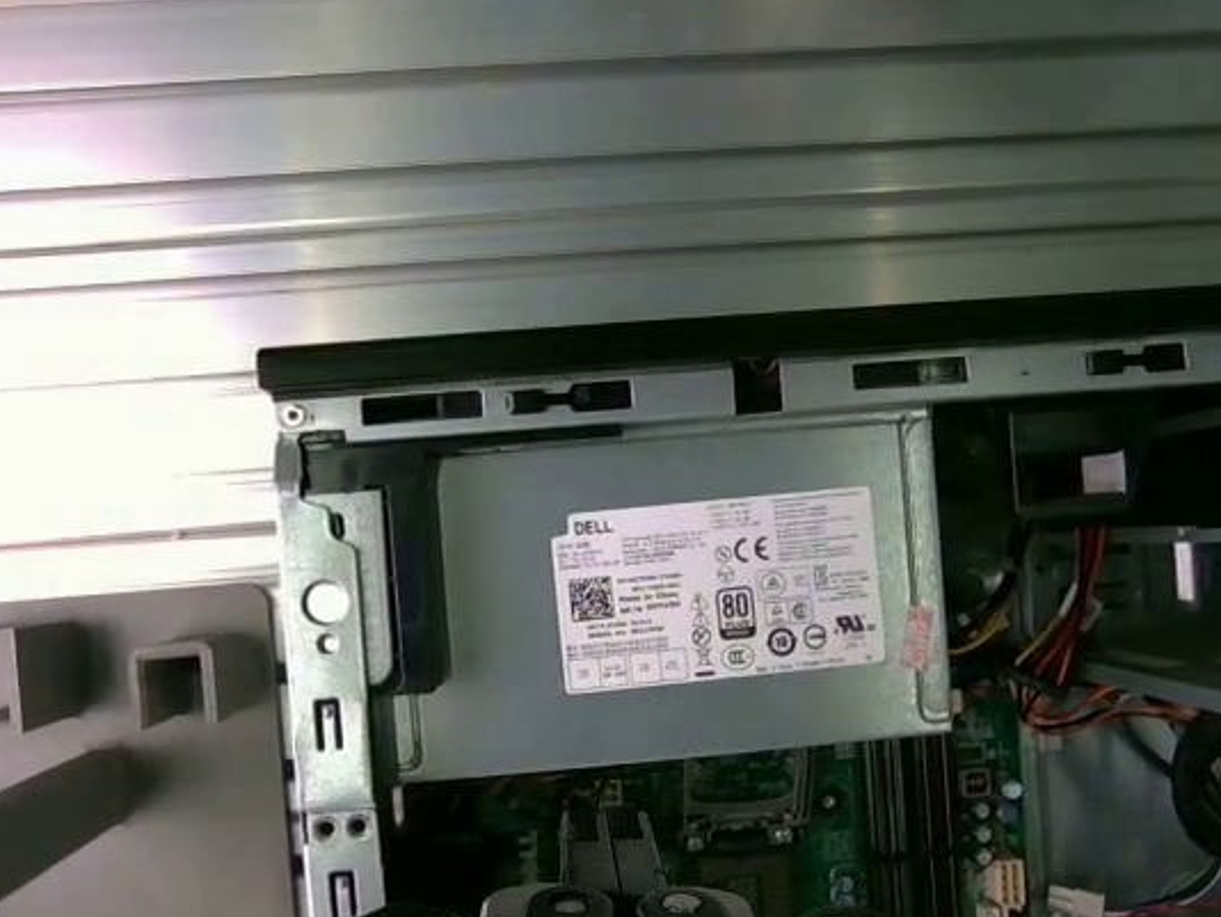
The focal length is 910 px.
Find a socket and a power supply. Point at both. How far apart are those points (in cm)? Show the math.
Socket: at (739, 785), depth ≈ 36.0 cm
Power supply: at (689, 597), depth ≈ 21.6 cm
Offset in the image plane ≈ 9.0 cm
Depth offset = 36.0 - 21.6 = 14.4 cm
Straight-line distance = √(offset in the image plane² + depth offset²) = √(9.0² + 14.4²) = 17.0 cm
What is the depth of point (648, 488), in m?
0.21
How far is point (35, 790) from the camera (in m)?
0.30
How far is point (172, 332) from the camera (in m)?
0.36
